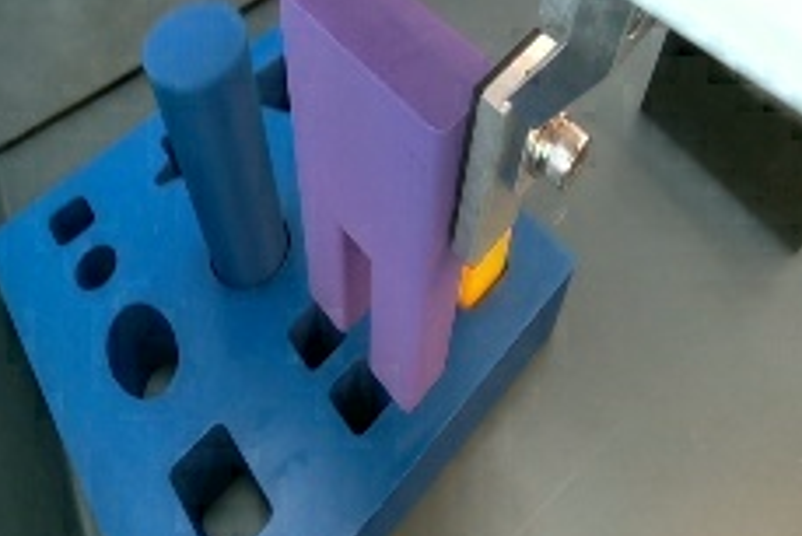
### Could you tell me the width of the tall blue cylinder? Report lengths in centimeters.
3.7

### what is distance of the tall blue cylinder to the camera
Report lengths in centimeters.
20.5

